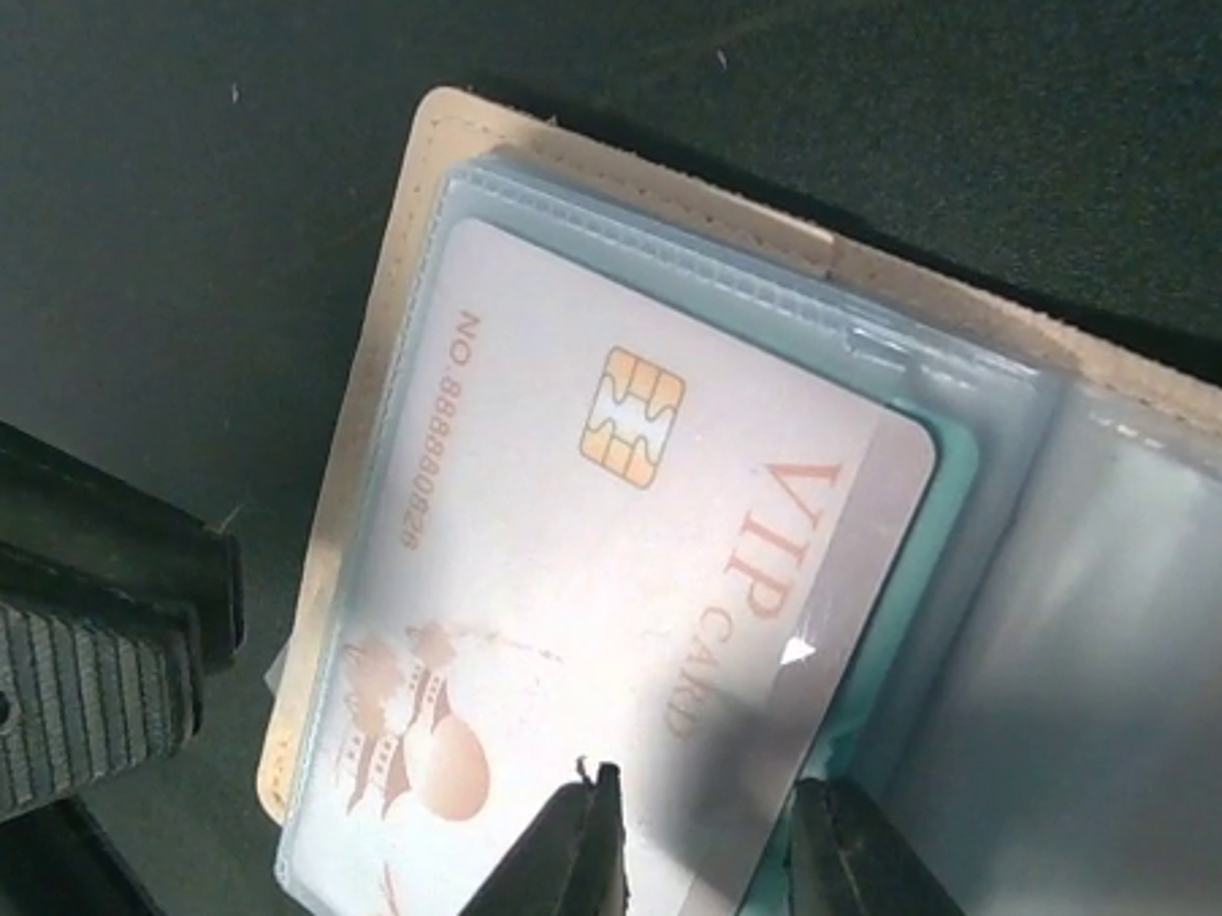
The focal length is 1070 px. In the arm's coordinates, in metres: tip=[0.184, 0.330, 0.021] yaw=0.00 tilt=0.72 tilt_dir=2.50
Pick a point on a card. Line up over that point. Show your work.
Card: at (638, 524)
Going straight down, the gripper lands at: (717, 830)
Gap right in the image ≈ -0.007 m
Gap up in the image ≈ 0.028 m
Image right, in the arm's axes = (cos(yaw), sin(yaw)) = (cos(0.00), sin(0.00)) = (1.000, 0.000)
Image up, in the arm's axes = (-sin(yaw), cos(yaw)) = (0.000, 1.000)
Move = gap right × image right + gap up × image up = -0.007 × (1.000, 0.000) + 0.028 × (0.000, 1.000) = (-0.007, 0.028) m
Goal = tip + move = (0.184, 0.330) + (-0.007, 0.028) = (0.177, 0.358) m
Length of the move = √((-0.007)² + 0.028²) = 0.029 m
Already lined up (within 0.02 m)? 0.029 ≥ 0.02, so no
